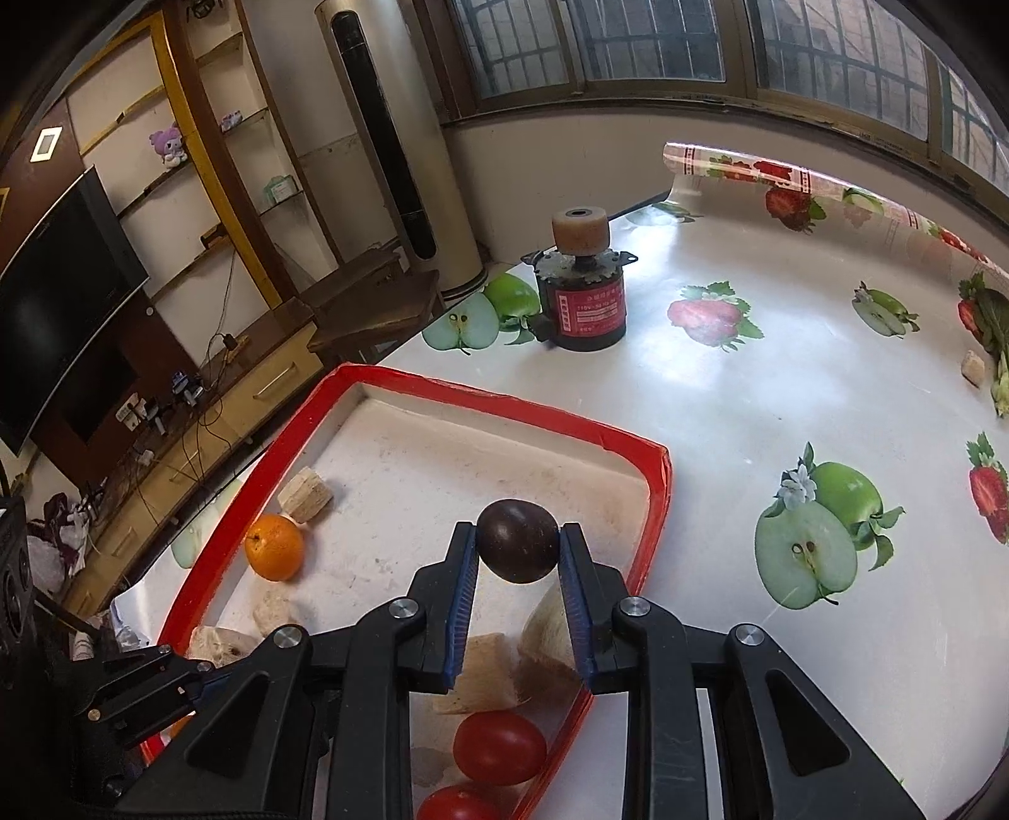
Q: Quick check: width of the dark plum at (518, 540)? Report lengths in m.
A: Roughly 0.026 m.
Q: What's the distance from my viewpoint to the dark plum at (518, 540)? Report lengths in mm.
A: The dark plum at (518, 540) sits about 111 mm away.
